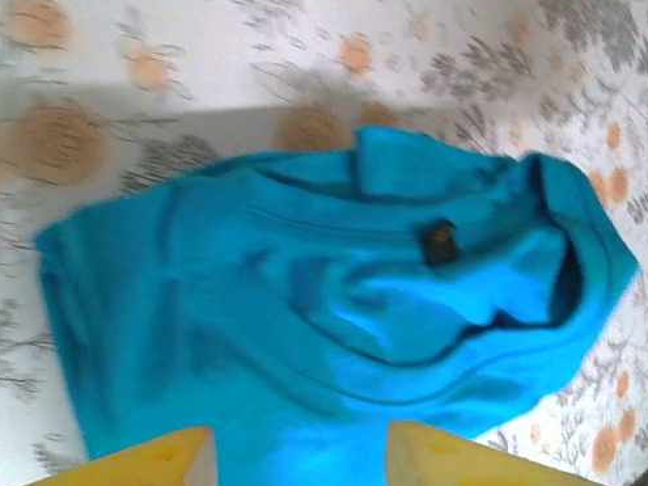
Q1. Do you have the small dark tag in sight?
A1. yep

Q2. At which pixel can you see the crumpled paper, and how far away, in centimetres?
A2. There isn't a crumpled paper in this view.

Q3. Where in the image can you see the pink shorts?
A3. This photo doesn't show any pink shorts.

